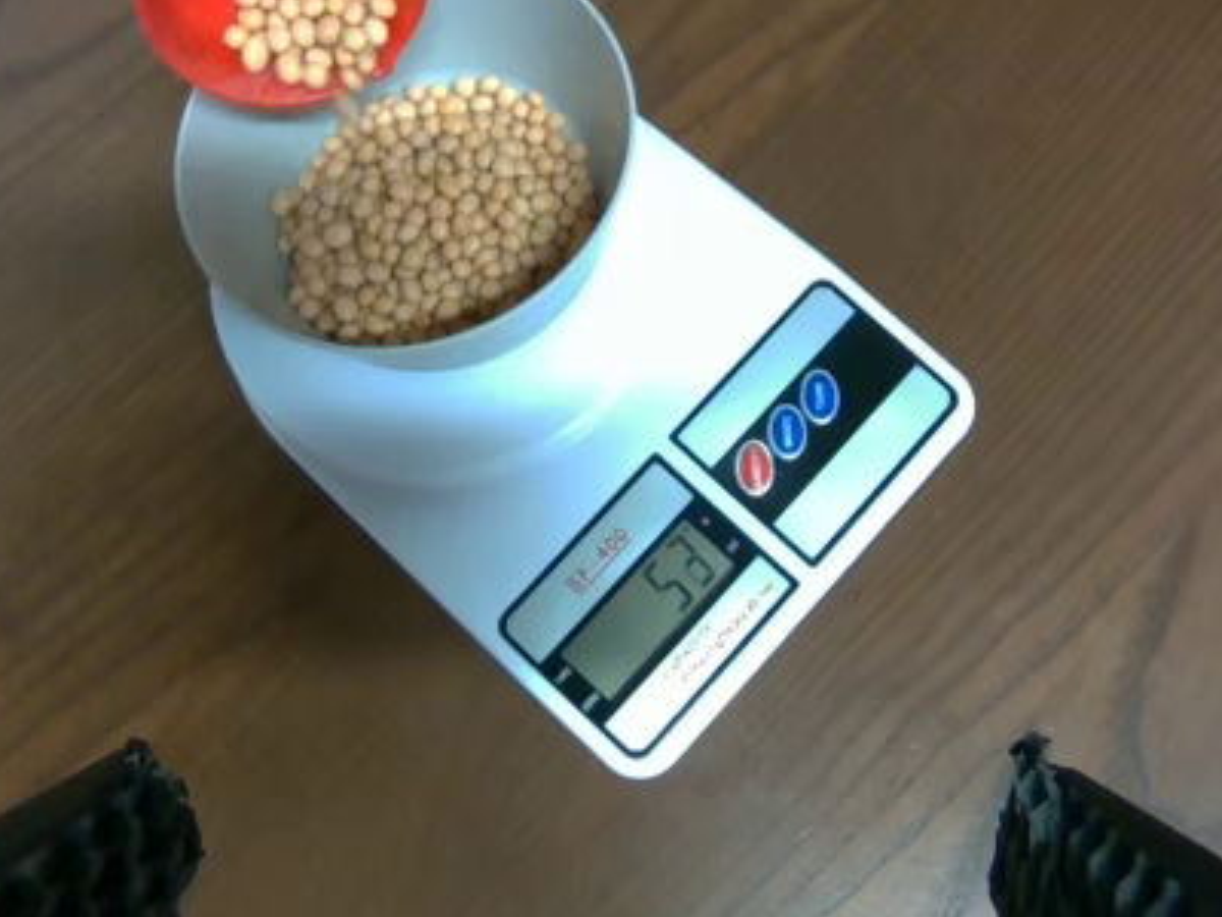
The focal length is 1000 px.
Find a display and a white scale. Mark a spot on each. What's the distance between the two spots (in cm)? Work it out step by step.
Display: at (670, 585), depth ≈ 28.1 cm
White scale: at (630, 484), depth ≈ 28.6 cm
Gap across the image ≈ 3.0 cm
Depth gap = 28.6 − 28.1 = 0.5 cm
Distance = √(gap across the image² + depth gap²) = √(3.0² + 0.5²) = 3.0 cm
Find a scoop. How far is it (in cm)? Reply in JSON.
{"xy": [187, 10], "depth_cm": 21.5}
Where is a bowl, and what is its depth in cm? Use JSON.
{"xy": [514, 25], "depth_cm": 27.8}
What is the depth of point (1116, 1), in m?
0.336
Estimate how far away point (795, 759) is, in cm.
28.3
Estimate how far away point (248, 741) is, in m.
0.299
